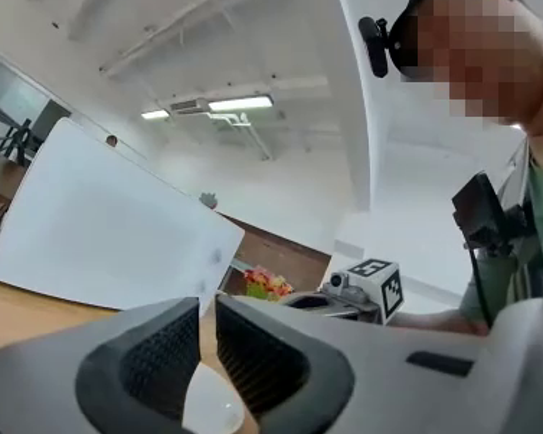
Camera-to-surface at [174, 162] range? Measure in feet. 17.6
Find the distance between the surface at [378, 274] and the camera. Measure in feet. 1.0
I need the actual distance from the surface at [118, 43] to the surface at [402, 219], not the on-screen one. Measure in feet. 19.3
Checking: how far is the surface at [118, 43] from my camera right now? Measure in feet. 9.1
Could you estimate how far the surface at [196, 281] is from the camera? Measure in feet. 1.5
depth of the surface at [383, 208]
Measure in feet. 10.3
